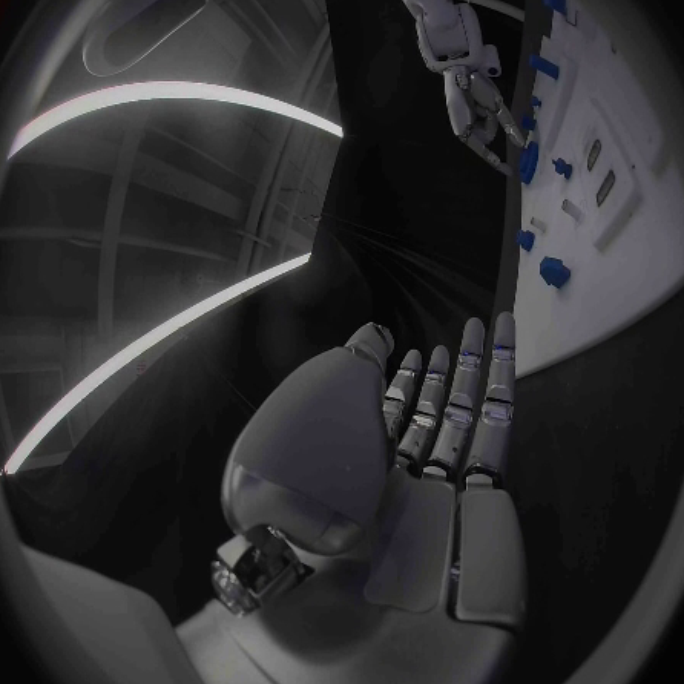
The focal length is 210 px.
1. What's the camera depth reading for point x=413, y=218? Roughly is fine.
1.2 m.
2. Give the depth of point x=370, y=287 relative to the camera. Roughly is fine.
About 1.2 m.
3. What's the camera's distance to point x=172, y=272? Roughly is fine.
Roughly 1.5 m from the viewpoint.
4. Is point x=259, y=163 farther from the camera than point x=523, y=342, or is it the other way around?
Point x=259, y=163 is further away.
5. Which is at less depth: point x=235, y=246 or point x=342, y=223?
Point x=342, y=223 is closest.
